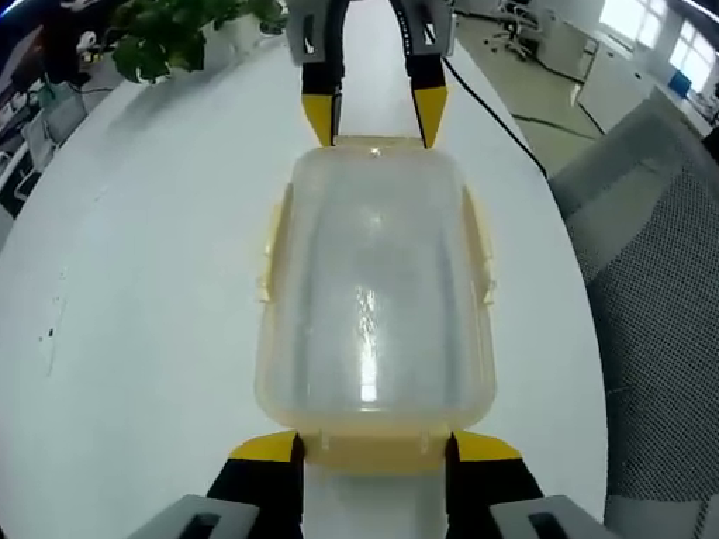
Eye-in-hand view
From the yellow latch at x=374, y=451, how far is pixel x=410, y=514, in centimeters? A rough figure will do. Close to 9 cm.
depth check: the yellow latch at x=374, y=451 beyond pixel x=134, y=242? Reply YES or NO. NO.
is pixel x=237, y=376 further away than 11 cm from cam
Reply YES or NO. YES.
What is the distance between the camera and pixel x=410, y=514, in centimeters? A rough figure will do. Pixel x=410, y=514 sits about 14 cm away.
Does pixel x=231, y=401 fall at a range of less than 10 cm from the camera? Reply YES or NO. NO.
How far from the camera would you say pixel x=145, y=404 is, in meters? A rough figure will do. That's 0.18 m.
